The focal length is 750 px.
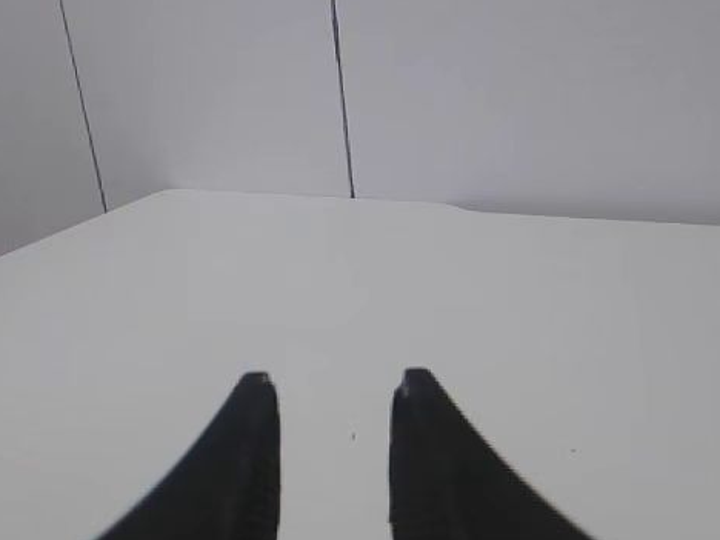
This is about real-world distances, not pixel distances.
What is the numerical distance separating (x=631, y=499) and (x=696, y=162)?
16.05 inches

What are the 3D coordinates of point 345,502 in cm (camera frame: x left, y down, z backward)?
(0.8, 11.7, -38.9)

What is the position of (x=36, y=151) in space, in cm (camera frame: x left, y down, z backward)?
(48.7, -17.8, -112.2)

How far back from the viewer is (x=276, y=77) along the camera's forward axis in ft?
2.792

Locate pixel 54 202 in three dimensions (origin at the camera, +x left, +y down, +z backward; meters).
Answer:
(0.471, -0.104, -1.152)

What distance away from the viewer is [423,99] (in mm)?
777

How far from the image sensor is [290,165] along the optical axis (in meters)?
0.893

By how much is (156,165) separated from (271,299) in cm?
44.7

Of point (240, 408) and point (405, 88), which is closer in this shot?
point (240, 408)

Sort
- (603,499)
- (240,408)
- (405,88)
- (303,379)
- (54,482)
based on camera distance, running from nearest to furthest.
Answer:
(240,408), (603,499), (54,482), (303,379), (405,88)

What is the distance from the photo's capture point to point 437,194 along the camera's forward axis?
81.7 centimetres

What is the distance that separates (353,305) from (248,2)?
41.2 centimetres

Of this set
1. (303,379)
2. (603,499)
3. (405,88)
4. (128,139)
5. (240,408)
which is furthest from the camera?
(128,139)

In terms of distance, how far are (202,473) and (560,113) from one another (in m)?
0.687

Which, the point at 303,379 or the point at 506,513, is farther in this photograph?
the point at 303,379

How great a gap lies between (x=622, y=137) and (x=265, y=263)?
35.1 cm

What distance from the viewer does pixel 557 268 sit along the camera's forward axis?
636 mm

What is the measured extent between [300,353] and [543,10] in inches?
15.37

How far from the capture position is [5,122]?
3.695ft

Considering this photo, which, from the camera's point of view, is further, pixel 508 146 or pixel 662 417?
pixel 508 146

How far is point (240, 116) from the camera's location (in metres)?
0.898

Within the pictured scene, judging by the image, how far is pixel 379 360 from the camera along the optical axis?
0.520 m

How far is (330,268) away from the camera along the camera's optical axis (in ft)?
2.244
